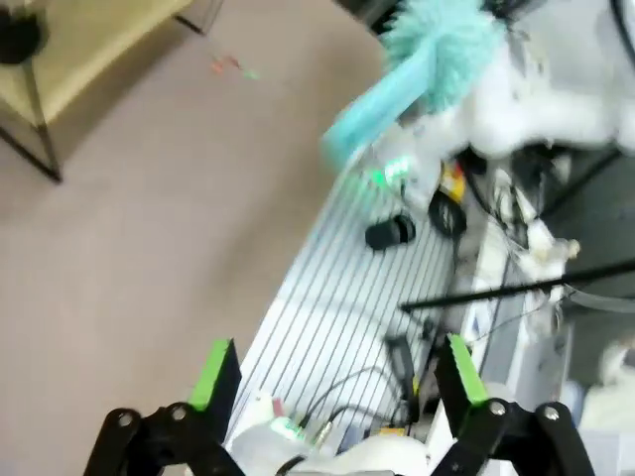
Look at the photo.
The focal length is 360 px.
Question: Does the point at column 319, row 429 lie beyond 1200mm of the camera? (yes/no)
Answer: no

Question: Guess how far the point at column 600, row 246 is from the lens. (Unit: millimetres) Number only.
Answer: 1877

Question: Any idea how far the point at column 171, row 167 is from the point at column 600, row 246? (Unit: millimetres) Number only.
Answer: 2511

